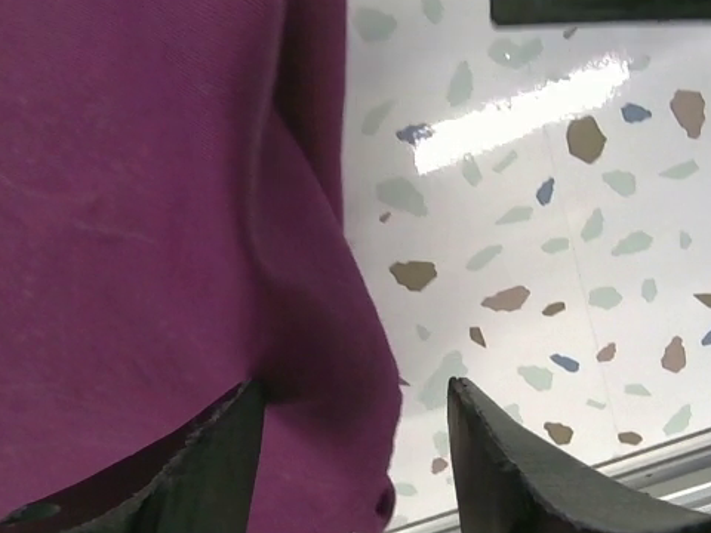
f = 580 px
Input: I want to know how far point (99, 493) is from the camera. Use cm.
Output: Somewhere near 8.0 cm.
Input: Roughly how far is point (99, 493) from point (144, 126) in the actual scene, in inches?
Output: approx 3.7 in
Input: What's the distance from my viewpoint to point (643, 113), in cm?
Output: Looks like 21.6 cm.
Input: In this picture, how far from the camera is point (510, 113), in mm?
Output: About 216 mm from the camera.
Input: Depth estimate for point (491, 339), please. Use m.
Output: 0.260 m from the camera.
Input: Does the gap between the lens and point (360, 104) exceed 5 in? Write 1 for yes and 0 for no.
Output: 1
